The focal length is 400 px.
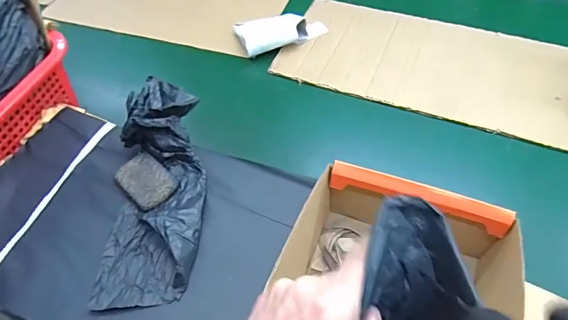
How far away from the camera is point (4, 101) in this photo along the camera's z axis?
478 millimetres

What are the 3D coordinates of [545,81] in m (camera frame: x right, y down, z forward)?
(0.451, -0.135, 0.679)

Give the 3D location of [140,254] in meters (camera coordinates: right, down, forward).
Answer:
(-0.153, 0.101, 0.423)

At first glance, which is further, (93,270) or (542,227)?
(542,227)

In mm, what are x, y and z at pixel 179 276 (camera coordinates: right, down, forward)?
(-104, 115, 392)

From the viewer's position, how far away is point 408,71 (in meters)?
0.730

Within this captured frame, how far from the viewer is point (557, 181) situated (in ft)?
1.900

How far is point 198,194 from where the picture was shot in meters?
0.456

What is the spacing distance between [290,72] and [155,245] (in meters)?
0.434

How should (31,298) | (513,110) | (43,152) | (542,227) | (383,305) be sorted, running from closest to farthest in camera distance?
(383,305), (31,298), (43,152), (542,227), (513,110)

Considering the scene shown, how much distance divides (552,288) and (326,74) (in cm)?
49.3

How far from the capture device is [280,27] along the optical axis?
2.605 ft

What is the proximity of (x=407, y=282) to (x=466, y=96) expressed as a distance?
20.71 inches

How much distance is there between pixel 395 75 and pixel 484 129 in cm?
18.4

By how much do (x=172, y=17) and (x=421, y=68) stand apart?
23.56 inches

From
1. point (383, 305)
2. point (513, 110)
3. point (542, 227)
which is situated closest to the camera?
point (383, 305)

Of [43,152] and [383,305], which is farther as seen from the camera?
[43,152]

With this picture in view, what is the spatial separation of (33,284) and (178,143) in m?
0.207

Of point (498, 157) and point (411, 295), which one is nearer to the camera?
point (411, 295)

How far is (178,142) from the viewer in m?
0.472

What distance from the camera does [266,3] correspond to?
35.34 inches

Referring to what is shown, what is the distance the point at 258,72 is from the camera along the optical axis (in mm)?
756

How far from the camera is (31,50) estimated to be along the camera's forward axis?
50.5 cm
